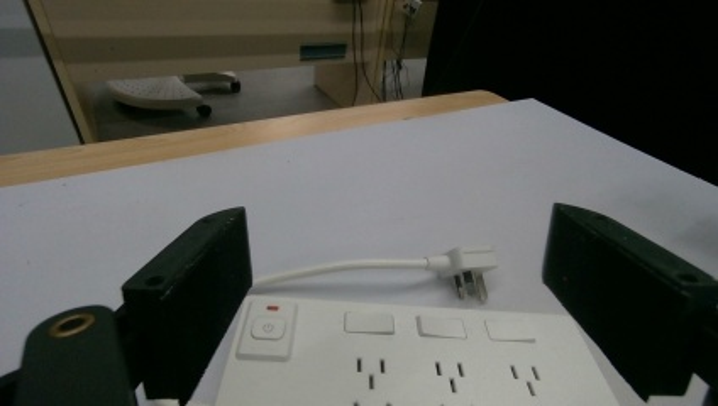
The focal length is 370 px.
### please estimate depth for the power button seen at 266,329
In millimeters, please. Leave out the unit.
206

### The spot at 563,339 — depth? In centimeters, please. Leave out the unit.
22.7

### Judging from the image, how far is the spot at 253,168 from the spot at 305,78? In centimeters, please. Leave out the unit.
198.2

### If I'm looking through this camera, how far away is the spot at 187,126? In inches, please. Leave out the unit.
64.0

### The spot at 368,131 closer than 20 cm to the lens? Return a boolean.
False

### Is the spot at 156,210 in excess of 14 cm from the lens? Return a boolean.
True

